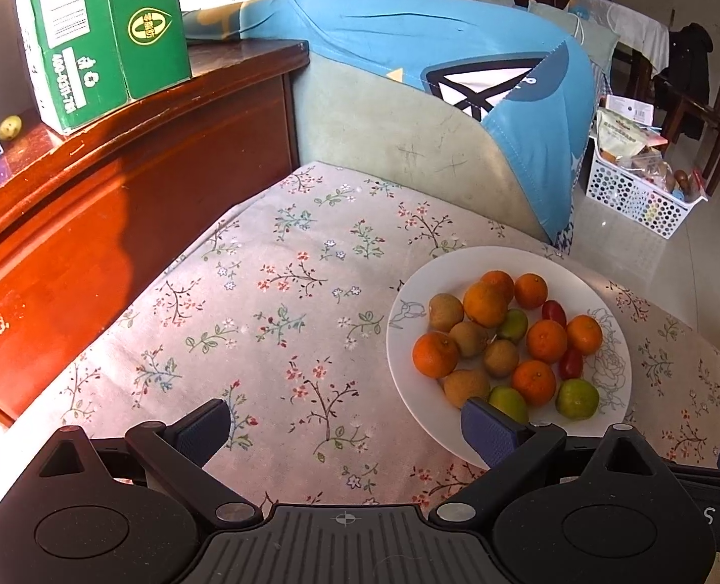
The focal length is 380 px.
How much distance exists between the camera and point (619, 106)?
0.985 metres

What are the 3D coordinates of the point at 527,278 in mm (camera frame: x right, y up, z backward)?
(137, 12, -287)

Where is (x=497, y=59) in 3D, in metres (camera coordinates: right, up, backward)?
(0.119, 0.201, -0.266)

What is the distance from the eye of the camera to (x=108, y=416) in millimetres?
233

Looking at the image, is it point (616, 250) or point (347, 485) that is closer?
point (347, 485)

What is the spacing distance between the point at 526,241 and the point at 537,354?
14.1cm

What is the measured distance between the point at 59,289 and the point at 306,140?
1.079 feet

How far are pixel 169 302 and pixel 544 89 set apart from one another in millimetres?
376

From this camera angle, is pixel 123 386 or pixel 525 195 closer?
pixel 123 386

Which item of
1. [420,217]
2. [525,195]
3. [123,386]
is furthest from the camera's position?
[420,217]

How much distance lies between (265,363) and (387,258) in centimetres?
14.5

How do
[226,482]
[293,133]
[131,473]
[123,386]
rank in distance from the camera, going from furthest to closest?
[293,133]
[123,386]
[226,482]
[131,473]

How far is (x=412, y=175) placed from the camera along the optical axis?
1.305 feet

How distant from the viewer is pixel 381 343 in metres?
0.284

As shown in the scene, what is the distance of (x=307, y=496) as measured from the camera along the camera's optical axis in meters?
0.208

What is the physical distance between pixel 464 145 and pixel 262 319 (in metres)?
0.248

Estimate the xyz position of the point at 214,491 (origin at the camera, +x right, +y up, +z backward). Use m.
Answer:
(-0.029, -0.040, -0.064)

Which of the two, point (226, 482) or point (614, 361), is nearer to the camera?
point (226, 482)

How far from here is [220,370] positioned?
26.8 cm

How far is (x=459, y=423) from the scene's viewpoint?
0.229m

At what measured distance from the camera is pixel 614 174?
929 mm

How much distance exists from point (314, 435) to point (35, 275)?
0.252 metres

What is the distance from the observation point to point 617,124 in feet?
2.733
